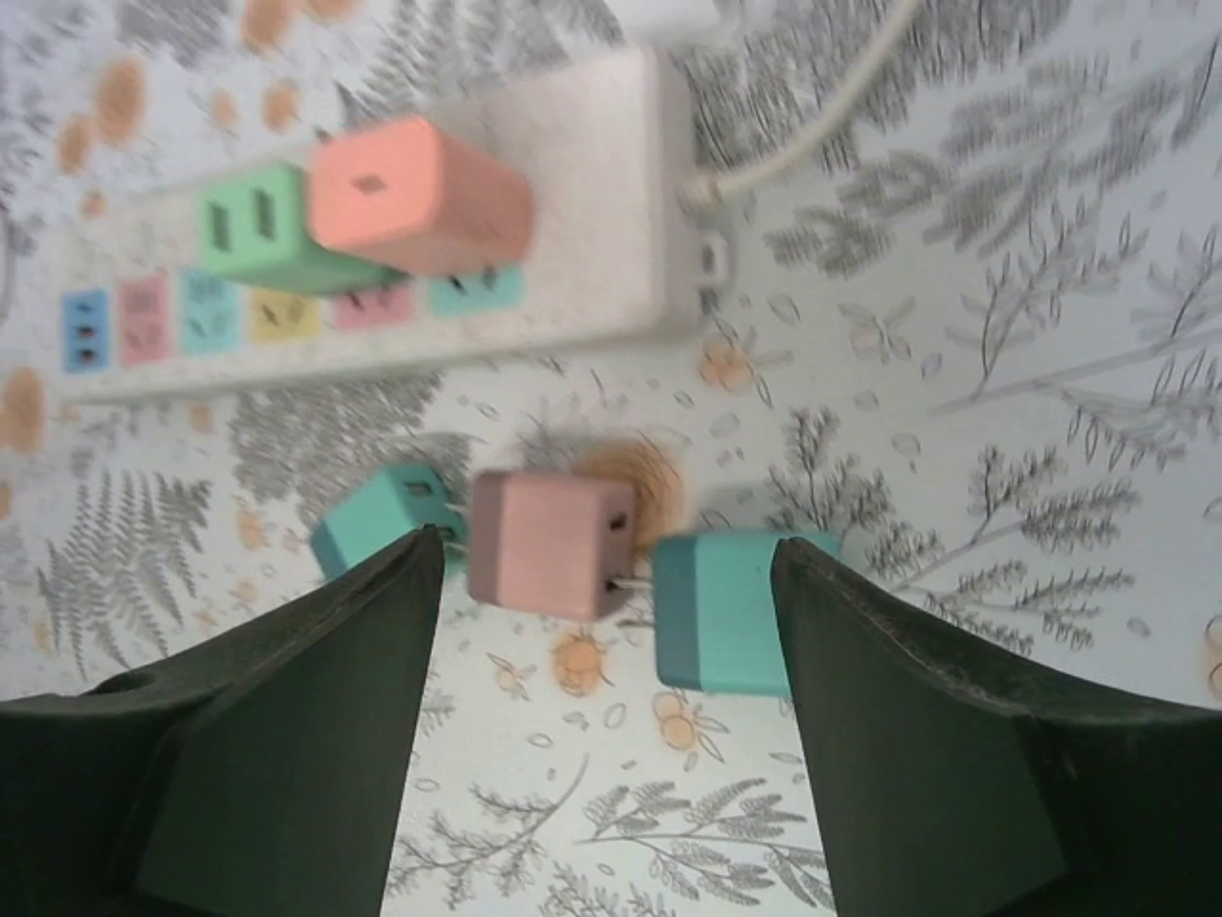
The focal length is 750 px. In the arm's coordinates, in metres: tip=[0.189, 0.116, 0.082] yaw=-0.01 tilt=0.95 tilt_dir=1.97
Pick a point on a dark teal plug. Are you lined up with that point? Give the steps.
Dark teal plug: pixel (726, 614)
Going straight down, the gripper lands at: (740, 517)
Offset right in the image ≈ 0.007 m
Offset up in the image ≈ -0.022 m
Image right, in the arm's axes = (cos(yaw), sin(yaw)) = (cos(-0.01), sin(-0.01)) = (1.000, -0.010)
Image up, in the arm's axes = (-sin(yaw), cos(yaw)) = (0.010, 1.000)
Move = offset right * image right + offset up * image up = 0.007 * (1.000, -0.010) + (-0.022) * (0.010, 1.000) = (0.007, -0.022) m
Target = tip + move = (0.189, 0.116) + (0.007, -0.022) = (0.196, 0.094) m
Distance to move = sqrt(0.007^2 + (-0.022)^2) = 0.023 m
Lined up (within 0.02 m)? 0.023 >= 0.02, so no
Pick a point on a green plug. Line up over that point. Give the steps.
Green plug: pixel (258, 226)
Going straight down, the gripper lands at: (740, 517)
Offset right in the image ≈ -0.105 m
Offset up in the image ≈ 0.078 m
Image right, in the arm's axes = (cos(yaw), sin(yaw)) = (cos(-0.01), sin(-0.01)) = (1.000, -0.010)
Image up, in the arm's axes = (-sin(yaw), cos(yaw)) = (0.010, 1.000)
Move = offset right * image right + offset up * image up = -0.105 * (1.000, -0.010) + 0.078 * (0.010, 1.000) = (-0.104, 0.079) m
Target = tip + move = (0.189, 0.116) + (-0.104, 0.079) = (0.085, 0.195) m
Distance to move = sqrt((-0.104)^2 + 0.079^2) = 0.131 m
Lined up before moving (within 0.02 m)? 0.131 >= 0.02, so no
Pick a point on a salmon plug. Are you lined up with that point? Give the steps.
Salmon plug: pixel (417, 197)
Going straight down, the gripper lands at: (740, 517)
Offset right in the image ≈ -0.054 m
Offset up in the image ≈ 0.079 m
Image right, in the arm's axes = (cos(yaw), sin(yaw)) = (cos(-0.01), sin(-0.01)) = (1.000, -0.010)
Image up, in the arm's axes = (-sin(yaw), cos(yaw)) = (0.010, 1.000)
Move = offset right * image right + offset up * image up = -0.054 * (1.000, -0.010) + 0.079 * (0.010, 1.000) = (-0.053, 0.080) m
Target = tip + move = (0.189, 0.116) + (-0.053, 0.080) = (0.136, 0.196) m
Distance to move = sqrt((-0.053)^2 + 0.080^2) = 0.096 m
Lined up (within 0.02 m)? 0.096 >= 0.02, so no
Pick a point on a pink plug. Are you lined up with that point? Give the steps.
Pink plug: pixel (554, 543)
Going straight down, the gripper lands at: (740, 517)
Offset right in the image ≈ -0.045 m
Offset up in the image ≈ -0.007 m
Image right, in the arm's axes = (cos(yaw), sin(yaw)) = (cos(-0.01), sin(-0.01)) = (1.000, -0.010)
Image up, in the arm's axes = (-sin(yaw), cos(yaw)) = (0.010, 1.000)
Move = offset right * image right + offset up * image up = -0.045 * (1.000, -0.010) + (-0.007) * (0.010, 1.000) = (-0.045, -0.007) m
Target = tip + move = (0.189, 0.116) + (-0.045, -0.007) = (0.144, 0.109) m
Distance to move = sqrt((-0.045)^2 + (-0.007)^2) = 0.046 m
Lined up (within 0.02 m)? 0.046 >= 0.02, so no
